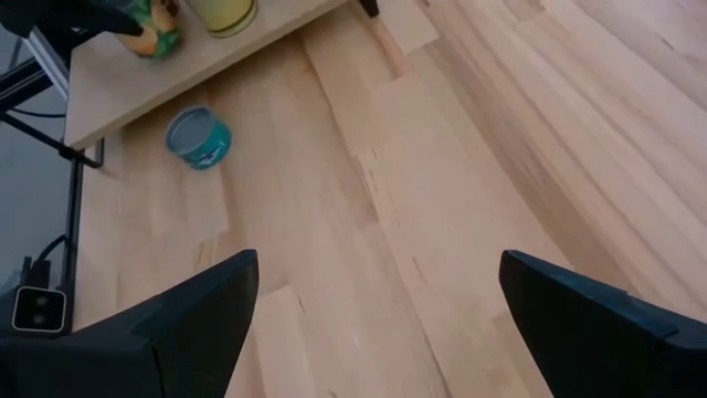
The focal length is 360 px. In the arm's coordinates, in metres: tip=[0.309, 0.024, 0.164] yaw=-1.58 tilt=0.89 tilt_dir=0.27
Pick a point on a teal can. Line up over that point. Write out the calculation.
Teal can: pixel (197, 132)
Spot straight below the gripper: (442, 335)
Gap right in the picture ≈ -0.233 m
Gap up in the picture ≈ 0.212 m
Picture right, in the arm's axes = (cos(yaw), sin(yaw)) = (cos(-1.58), sin(-1.58)) = (-0.009, -1.000)
Picture up, in the arm's axes = (-sin(yaw), cos(yaw)) = (1.000, -0.009)
Move = gap right × picture right + gap up × picture up = -0.233 × (-0.009, -1.000) + 0.212 × (1.000, -0.009) = (0.214, 0.231) m
New position = tip + move = (0.309, 0.024) + (0.214, 0.231) = (0.523, 0.255) m
Length of the move = √(0.214² + 0.231²) = 0.315 m
Already lined up (within 0.02 m)? 0.315 ≥ 0.02, so no
